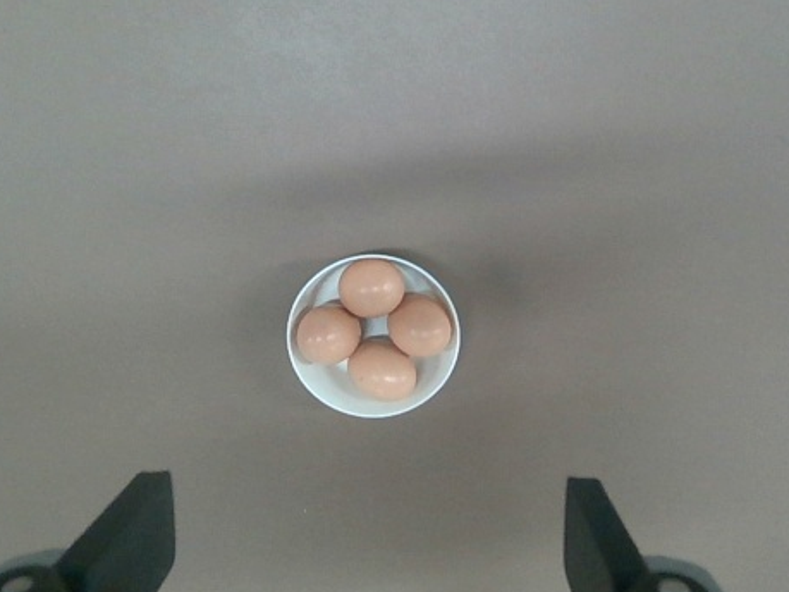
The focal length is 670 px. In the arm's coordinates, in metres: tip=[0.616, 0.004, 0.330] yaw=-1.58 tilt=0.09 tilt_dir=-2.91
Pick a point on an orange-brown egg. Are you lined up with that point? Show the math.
Orange-brown egg: at (372, 284)
Going straight down, the gripper lands at: (391, 239)
Gap right in the image ~ -0.013 m
Gap up in the image ~ -0.023 m
Image right, in the arm's axes = (cos(yaw), sin(yaw)) = (cos(-1.58), sin(-1.58)) = (-0.009, -1.000)
Image up, in the arm's axes = (-sin(yaw), cos(yaw)) = (1.000, -0.009)
Move = gap right * image right + gap up * image up = -0.013 * (-0.009, -1.000) + (-0.023) * (1.000, -0.009) = (-0.023, 0.013) m
New position = tip + move = (0.616, 0.004) + (-0.023, 0.013) = (0.593, 0.017) m
Distance to move = sqrt((-0.023)**2 + 0.013**2) = 0.026 m
Lined up (within 0.02 m)? 0.026 >= 0.02, so no
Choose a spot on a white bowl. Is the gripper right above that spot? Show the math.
White bowl: at (330, 382)
Going straight down, the gripper lands at: (391, 239)
Gap right in the image ~ -0.045 m
Gap up in the image ~ -0.097 m
Image right, in the arm's axes = (cos(yaw), sin(yaw)) = (cos(-1.58), sin(-1.58)) = (-0.009, -1.000)
Image up, in the arm's axes = (-sin(yaw), cos(yaw)) = (1.000, -0.009)
Move = gap right * image right + gap up * image up = -0.045 * (-0.009, -1.000) + (-0.097) * (1.000, -0.009) = (-0.097, 0.046) m
New position = tip + move = (0.616, 0.004) + (-0.097, 0.046) = (0.519, 0.050) m
Distance to move = sqrt((-0.097)**2 + 0.046**2) = 0.107 m
Lined up (within 0.02 m)? 0.107 >= 0.02, so no
